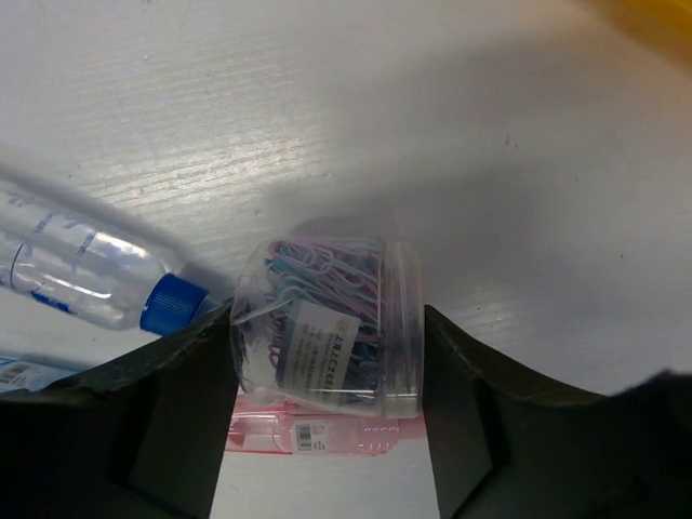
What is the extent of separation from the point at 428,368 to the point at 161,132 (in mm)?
126

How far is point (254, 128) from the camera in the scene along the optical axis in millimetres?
155

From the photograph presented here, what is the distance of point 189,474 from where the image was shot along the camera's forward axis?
0.099m

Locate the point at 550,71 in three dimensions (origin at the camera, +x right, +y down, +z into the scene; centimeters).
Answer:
(7.2, -6.7, 14.8)

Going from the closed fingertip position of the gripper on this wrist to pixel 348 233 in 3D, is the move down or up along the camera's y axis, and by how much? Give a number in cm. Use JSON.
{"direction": "up", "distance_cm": 2.8}

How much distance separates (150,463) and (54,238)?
0.334 feet

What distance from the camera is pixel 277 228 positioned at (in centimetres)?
16.5

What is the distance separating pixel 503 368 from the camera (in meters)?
0.087

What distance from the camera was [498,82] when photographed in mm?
149

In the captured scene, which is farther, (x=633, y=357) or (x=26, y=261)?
(x=633, y=357)

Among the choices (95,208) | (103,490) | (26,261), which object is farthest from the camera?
(95,208)

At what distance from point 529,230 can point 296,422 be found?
0.120 meters

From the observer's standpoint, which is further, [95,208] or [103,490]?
[95,208]

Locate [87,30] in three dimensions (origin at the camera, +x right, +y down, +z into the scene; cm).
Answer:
(-9.1, -8.2, 14.8)

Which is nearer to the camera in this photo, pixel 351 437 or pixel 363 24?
pixel 363 24

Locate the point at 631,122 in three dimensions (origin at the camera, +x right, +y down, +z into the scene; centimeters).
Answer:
(10.3, -5.1, 15.2)

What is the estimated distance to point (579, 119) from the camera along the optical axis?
0.498ft

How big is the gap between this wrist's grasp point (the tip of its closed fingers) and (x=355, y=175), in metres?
0.051

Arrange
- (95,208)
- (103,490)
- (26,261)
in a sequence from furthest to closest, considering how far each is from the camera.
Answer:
(95,208) → (26,261) → (103,490)

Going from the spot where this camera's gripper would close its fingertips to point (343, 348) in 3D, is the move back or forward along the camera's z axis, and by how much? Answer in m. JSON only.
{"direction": "back", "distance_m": 0.025}

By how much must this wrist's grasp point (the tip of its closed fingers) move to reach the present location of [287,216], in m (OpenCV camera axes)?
(-0.017, -0.035, 0.014)

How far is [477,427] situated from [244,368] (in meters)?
0.075

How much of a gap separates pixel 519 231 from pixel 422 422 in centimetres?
8.9

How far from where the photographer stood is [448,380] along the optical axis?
100 mm

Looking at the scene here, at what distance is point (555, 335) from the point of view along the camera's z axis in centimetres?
17.4

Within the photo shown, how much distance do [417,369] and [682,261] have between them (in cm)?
12.1

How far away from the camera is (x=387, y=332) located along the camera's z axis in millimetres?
126
